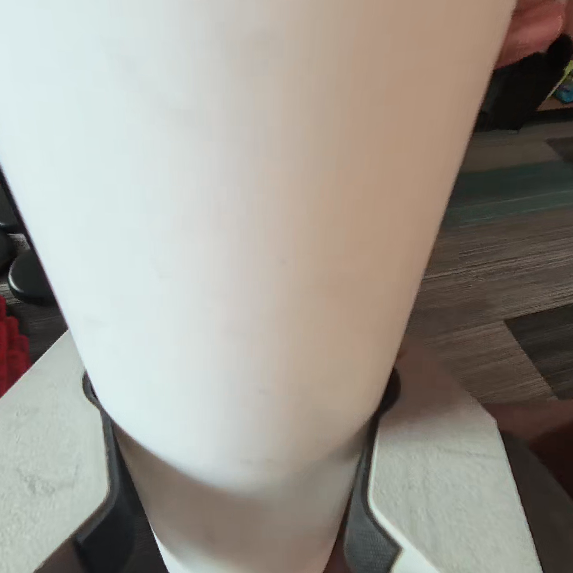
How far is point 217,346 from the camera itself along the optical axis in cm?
6.2

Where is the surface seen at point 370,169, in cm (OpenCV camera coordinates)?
(0.9, -1.3, 5.4)

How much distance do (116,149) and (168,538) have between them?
4.02 inches

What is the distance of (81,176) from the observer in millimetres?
51

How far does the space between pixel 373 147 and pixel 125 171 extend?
2.8cm

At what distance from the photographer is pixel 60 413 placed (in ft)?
0.271

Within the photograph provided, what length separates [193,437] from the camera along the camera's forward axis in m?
0.075

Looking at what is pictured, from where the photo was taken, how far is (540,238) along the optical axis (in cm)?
201.9

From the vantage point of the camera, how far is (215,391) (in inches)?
2.65

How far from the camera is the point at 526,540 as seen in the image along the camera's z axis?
6.5 cm

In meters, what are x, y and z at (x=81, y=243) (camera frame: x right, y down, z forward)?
(-0.027, -0.005, 0.056)

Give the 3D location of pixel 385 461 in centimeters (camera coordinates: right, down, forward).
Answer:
(1.8, 3.3, 7.8)

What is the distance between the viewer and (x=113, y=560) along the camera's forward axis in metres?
0.064

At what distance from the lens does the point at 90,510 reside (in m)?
0.063
